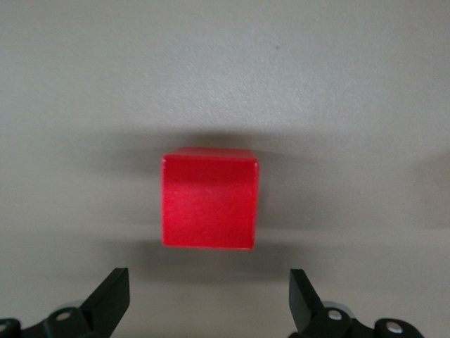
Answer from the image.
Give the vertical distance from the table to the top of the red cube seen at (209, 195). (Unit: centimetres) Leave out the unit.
4.6
